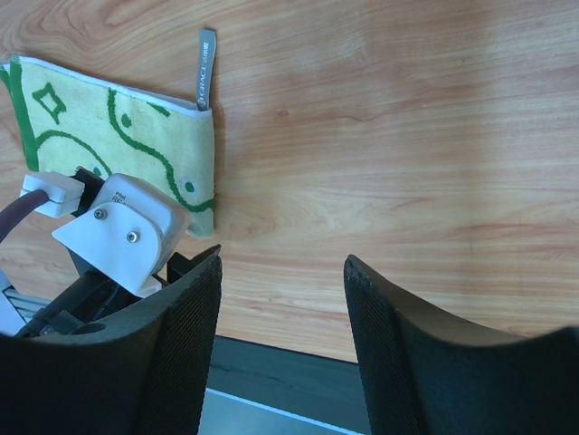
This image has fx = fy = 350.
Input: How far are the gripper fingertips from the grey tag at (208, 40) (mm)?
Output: Approximately 184 millimeters
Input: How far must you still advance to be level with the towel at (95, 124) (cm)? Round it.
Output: Approximately 19 centimeters
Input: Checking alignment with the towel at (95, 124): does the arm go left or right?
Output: Left
